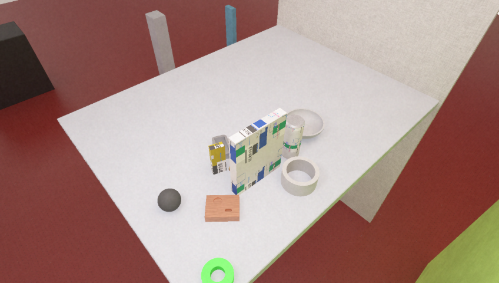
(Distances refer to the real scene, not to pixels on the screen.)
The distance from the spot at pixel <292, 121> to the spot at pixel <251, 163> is 16.2 cm.
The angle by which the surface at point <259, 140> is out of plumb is 0 degrees.
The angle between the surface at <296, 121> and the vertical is 90 degrees.
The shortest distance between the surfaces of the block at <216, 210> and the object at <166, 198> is 6.1 cm.
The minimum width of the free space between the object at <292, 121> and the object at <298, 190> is 2.7 cm.
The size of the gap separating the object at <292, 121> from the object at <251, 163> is 3.1 cm.
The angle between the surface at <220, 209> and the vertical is 90 degrees.
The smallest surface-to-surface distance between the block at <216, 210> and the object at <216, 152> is 8.0 cm.
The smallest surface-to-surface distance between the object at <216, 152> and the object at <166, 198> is 11.2 cm.
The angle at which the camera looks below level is 46 degrees.
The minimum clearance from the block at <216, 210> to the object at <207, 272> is 9.7 cm.
